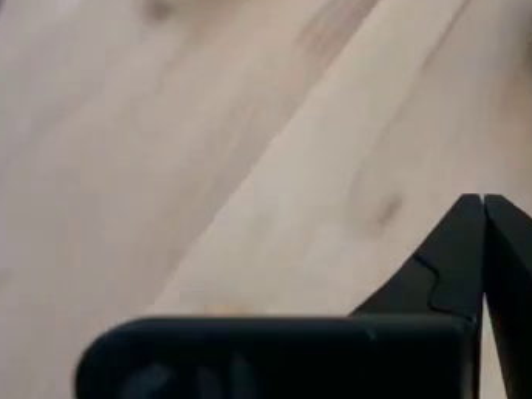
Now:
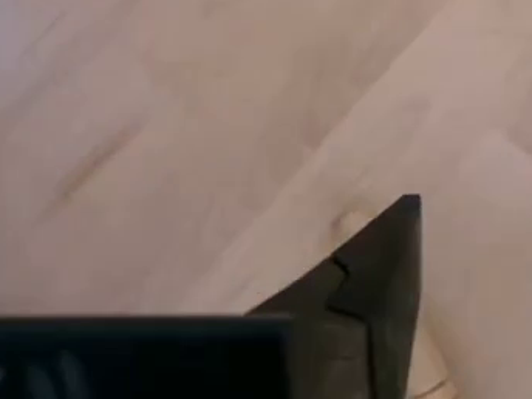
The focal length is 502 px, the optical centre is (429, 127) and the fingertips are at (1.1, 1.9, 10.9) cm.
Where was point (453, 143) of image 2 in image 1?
[297, 241]
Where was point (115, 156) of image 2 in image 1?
out of view
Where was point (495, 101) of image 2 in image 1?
[329, 200]
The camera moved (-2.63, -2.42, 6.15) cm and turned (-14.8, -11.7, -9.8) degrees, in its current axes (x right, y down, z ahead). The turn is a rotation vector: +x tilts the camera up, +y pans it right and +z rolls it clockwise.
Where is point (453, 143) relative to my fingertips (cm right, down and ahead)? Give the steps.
Match in image 1: (297, 241)
Lens distortion: small
Corrected for the turn = (297, 241) rotated by (14.8, 11.7, 9.8) degrees = (398, 94)
Shift in x = 398 − 453 = -55 px
Pixels from centre = 398 − 429 = -31 px
Depth = (focal length × move right − pixels from centre × move ahead) / shift = (502 × (-2.63) − (-31) × 6.15) / (-55) = (-1320.26 − (-190.65)) / (-55) = -1129.61 / (-55) = 20.5 cm
Right of the camera = (x − centre x) × depth / focal length = (453 − 429) × 20.5 / 502 = 1.0 cm
Down from the camera = (y − centre y) × depth / focal length = (143 − 127) × 20.5 / 502 = 0.7 cm
From the fingertips = (right, down, depth) − fingertips = (1.0, 0.7, 20.5) − (1.1, 1.9, 10.9) = (-0.1, -1.2, 9.6) cm
Between the fingers? no
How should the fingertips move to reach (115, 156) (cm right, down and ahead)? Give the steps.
Match in image 1: out of view, so can't triangulate
Depth ≈ 20.5 cm
Right of the camera ≈ -13.0 cm
Down from the camera ≈ 1.2 cm
From the fingertips = (right, down, depth) − fingertips = (-13.0, 1.2, 20.5) − (1.1, 1.9, 10.9) = (-14.1, -0.7, 9.6) cm
Between the fingers? no
